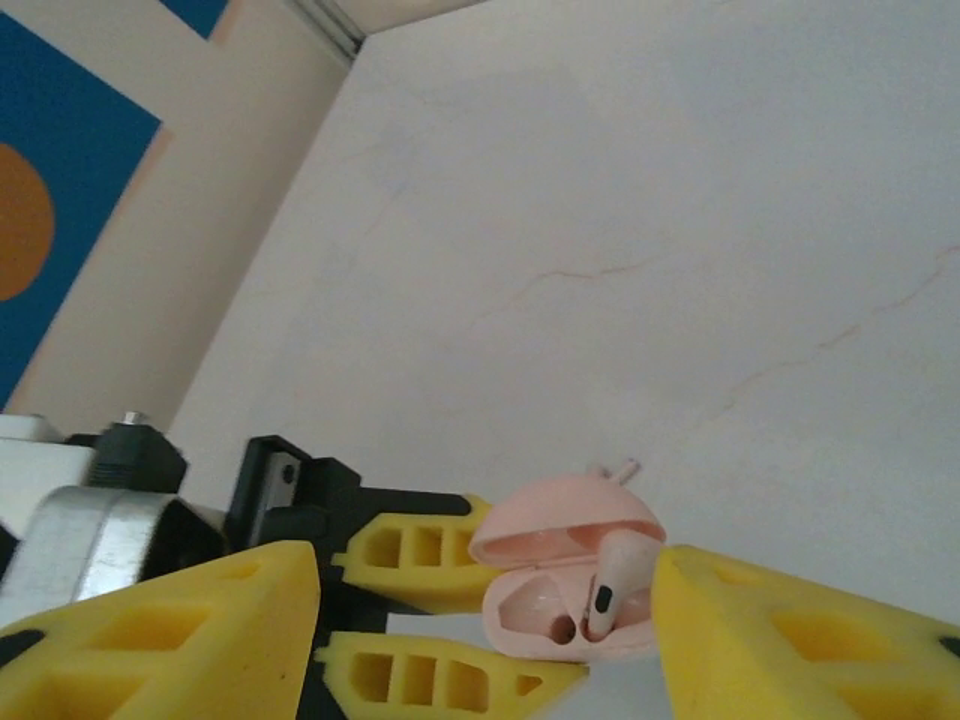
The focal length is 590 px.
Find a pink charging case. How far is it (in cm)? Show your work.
Location: (545, 531)
Opposite edges: (567, 476), (567, 660)
Apparent size = 660 − 476 = 184 px
Real size ≈ 4.2 cm
Depth = focal length × real size ÷ apparent size = 590 × 4.2 ÷ 184 = 13.5 cm
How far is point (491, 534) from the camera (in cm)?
14.0
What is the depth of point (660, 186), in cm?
38.1
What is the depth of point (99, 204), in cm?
61.2
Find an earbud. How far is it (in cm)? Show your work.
Location: (627, 551)
Opposite edges: (609, 632), (632, 530)
Apparent size = √((632 − 609)² + (632 − 530)²) = 105 px
Real size ≈ 2.3 cm
Depth = focal length × real size ÷ apparent size = 590 × 2.3 ÷ 105 = 12.9 cm
